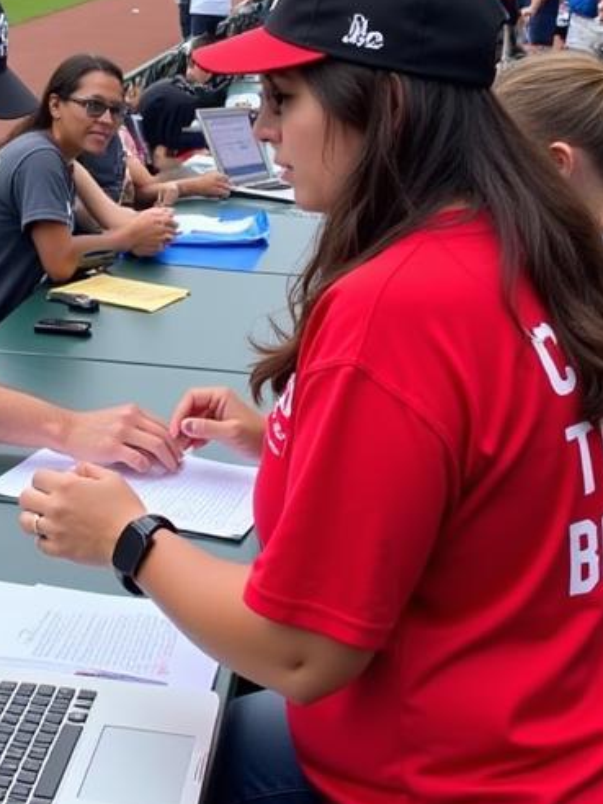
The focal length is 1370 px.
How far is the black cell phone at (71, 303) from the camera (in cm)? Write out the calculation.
Edges: (48, 297), (100, 307)
Physical size across the view ~ 16.8 cm
Size in pixels = sqrt((100 - 48)**2 + (307 - 297)**2) = 53 px
Distance from the camera = focal length * physical size / size in pixels = 1370 * 16.8 / 53 = 434.3 cm
